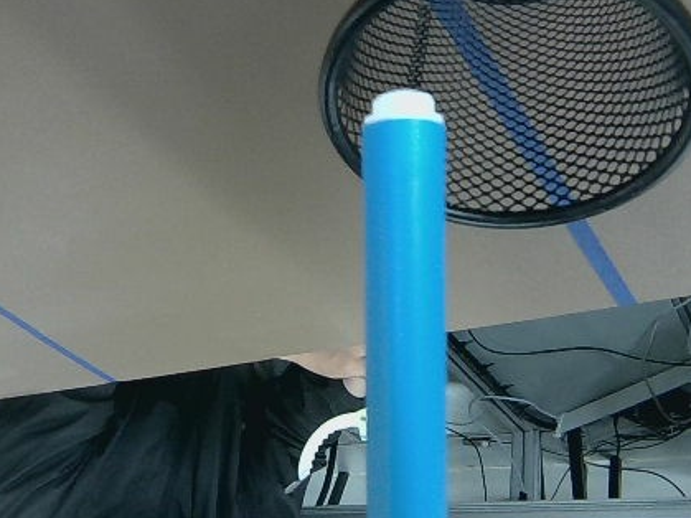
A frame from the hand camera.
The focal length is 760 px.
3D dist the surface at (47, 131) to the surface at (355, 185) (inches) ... 6.3
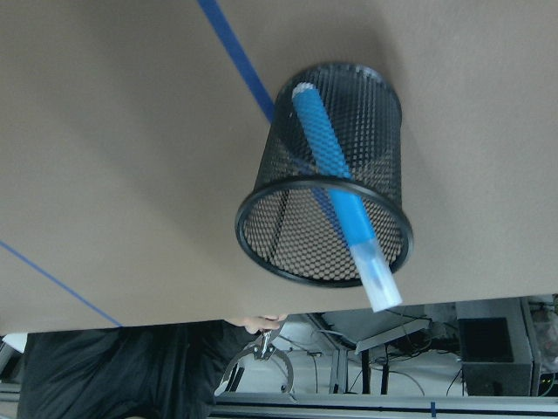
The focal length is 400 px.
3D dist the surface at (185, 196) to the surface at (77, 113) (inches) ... 3.5
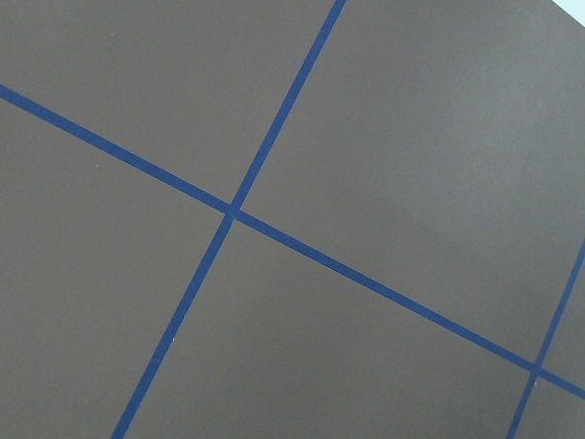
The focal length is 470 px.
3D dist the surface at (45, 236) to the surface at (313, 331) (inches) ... 10.2
